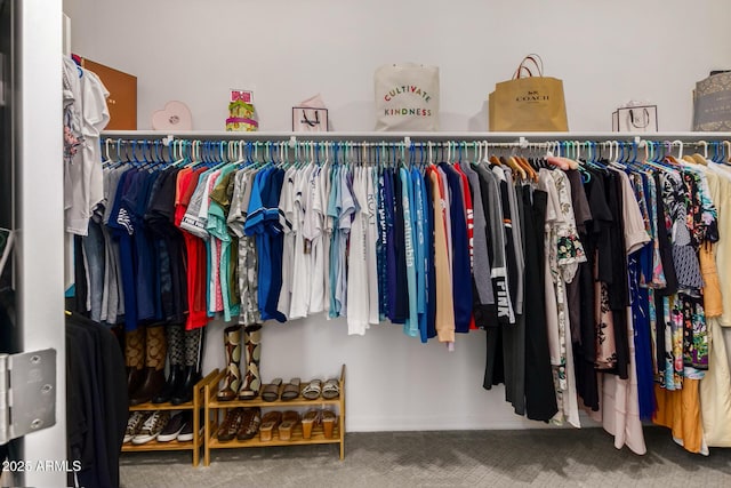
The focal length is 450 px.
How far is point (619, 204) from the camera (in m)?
1.981
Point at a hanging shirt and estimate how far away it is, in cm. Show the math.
Location: (441, 262)
Endpoints: (432, 166), (446, 342)
Apparent size = sqrt((446 - 432)^2 + (342 - 166)^2) = 177 px
Actual size ≈ 74.7 cm
Distance from the camera = focal length * actual size / apparent size = 450 * 74.7 / 177 = 189.9 cm
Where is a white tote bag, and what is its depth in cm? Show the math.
Location: (407, 97)
Endpoints: (406, 63), (408, 130)
Apparent size = sqrt((408 - 406)^2 + (130 - 63)^2) = 67 px
Actual size ≈ 32.9 cm
Distance from the camera = focal length * actual size / apparent size = 450 * 32.9 / 67 = 221.0 cm
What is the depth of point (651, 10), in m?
2.557
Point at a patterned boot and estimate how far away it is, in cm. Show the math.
Location: (152, 366)
Endpoints: (145, 402), (160, 325)
Apparent size = sqrt((160 - 145)^2 + (402 - 325)^2) = 78 px
Actual size ≈ 41.4 cm
Distance from the camera = focal length * actual size / apparent size = 450 * 41.4 / 78 = 238.8 cm
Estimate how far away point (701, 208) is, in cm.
197.7
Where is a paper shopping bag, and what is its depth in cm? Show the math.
Location: (528, 103)
Endpoints: (488, 105), (564, 100)
Apparent size = sqrt((564 - 488)^2 + (105 - 100)^2) = 76 px
Actual size ≈ 37.8 cm
Distance from the camera = focal length * actual size / apparent size = 450 * 37.8 / 76 = 223.8 cm
